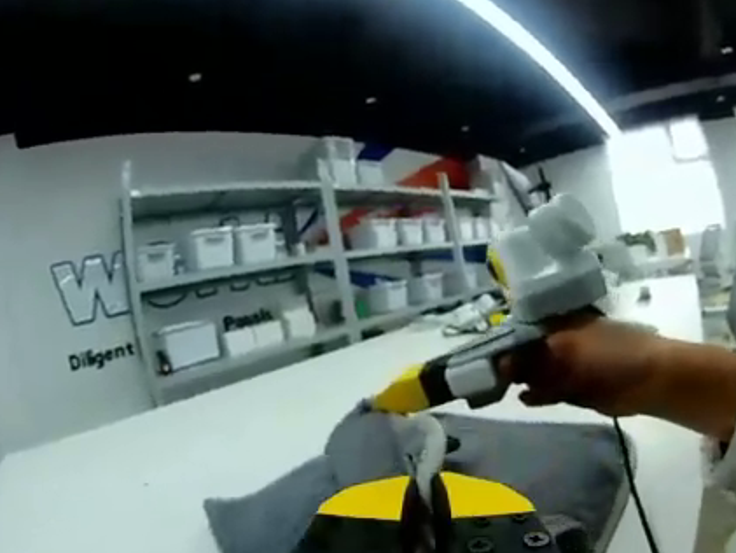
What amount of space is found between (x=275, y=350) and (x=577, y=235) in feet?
8.12

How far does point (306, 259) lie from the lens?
8.733ft

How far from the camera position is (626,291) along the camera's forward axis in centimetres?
118.7

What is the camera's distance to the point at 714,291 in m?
2.28

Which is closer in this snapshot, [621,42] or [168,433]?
[168,433]

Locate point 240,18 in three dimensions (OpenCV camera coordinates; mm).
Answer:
(-875, -1649, 1857)

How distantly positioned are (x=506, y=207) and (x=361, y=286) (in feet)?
8.48

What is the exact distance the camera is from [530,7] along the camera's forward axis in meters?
2.29

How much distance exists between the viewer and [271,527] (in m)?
0.29

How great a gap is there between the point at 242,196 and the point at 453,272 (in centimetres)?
233.0

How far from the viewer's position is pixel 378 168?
3359mm

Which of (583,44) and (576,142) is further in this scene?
(576,142)

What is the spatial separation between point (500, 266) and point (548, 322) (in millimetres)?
48

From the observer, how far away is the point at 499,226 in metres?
4.64

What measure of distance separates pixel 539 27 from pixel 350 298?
115.83 inches

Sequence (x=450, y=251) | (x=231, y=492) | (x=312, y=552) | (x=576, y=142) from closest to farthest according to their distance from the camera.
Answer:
1. (x=312, y=552)
2. (x=231, y=492)
3. (x=450, y=251)
4. (x=576, y=142)

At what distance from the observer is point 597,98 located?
11.445 ft

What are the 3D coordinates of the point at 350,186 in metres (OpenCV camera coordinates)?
(-0.156, -0.746, 3.030)

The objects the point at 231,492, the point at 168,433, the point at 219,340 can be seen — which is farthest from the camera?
the point at 219,340

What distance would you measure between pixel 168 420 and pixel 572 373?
0.90 metres

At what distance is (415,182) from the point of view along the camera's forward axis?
4496mm

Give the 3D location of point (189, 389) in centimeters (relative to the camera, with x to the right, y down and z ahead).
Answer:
(-128.8, 75.1, 233.5)

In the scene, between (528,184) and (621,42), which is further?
(621,42)
